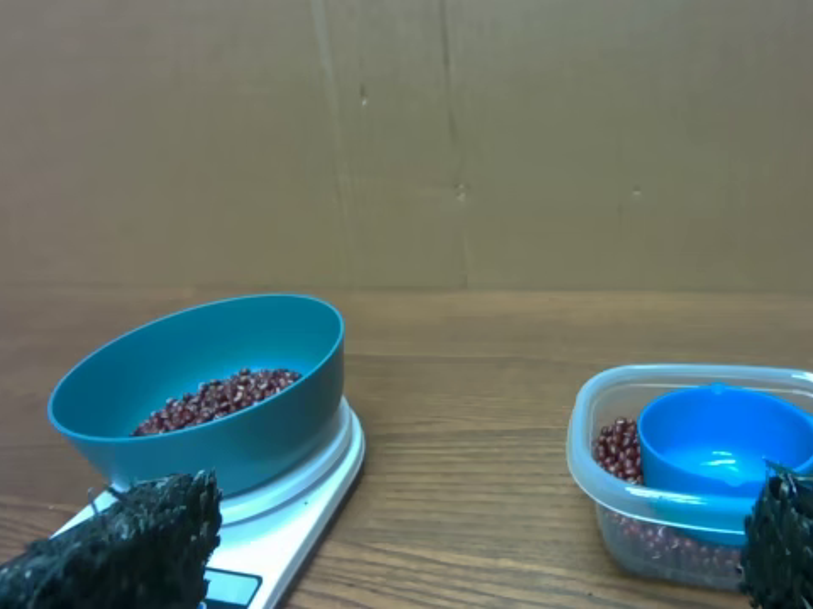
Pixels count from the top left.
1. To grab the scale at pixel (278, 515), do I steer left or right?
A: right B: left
B
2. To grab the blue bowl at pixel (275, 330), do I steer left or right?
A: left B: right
A
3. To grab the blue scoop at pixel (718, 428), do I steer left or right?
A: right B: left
A
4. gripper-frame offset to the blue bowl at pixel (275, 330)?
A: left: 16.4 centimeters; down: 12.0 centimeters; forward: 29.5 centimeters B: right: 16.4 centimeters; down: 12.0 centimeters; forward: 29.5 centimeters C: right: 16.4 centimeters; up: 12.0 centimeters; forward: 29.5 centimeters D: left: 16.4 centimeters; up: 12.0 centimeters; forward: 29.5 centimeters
A
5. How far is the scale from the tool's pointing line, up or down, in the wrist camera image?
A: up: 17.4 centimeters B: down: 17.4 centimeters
B
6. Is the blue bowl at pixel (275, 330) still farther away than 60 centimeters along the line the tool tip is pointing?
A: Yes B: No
B
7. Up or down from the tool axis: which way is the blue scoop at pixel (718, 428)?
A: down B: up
A
